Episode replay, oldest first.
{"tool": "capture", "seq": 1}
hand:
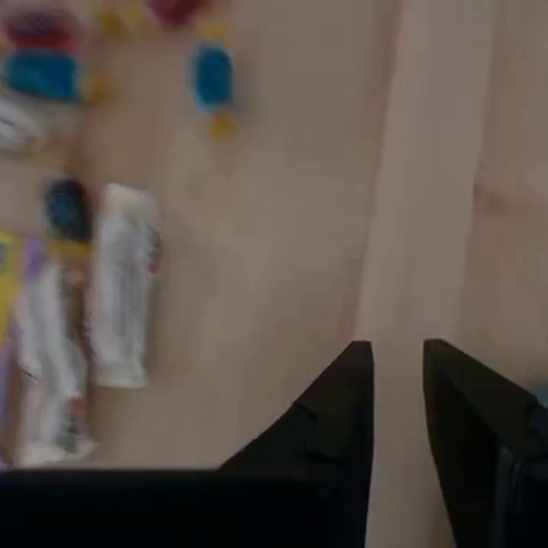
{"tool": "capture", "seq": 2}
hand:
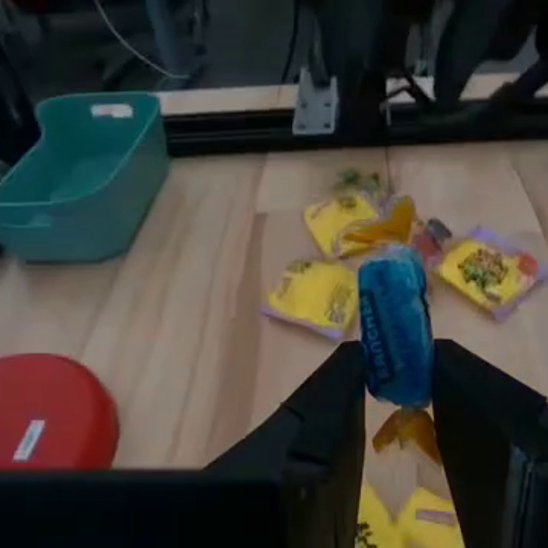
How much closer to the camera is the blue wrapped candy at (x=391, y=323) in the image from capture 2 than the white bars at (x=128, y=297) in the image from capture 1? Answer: 10.2 cm
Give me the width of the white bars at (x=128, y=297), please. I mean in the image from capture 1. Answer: 2.4 cm
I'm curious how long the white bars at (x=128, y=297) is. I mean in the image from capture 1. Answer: 8.4 cm
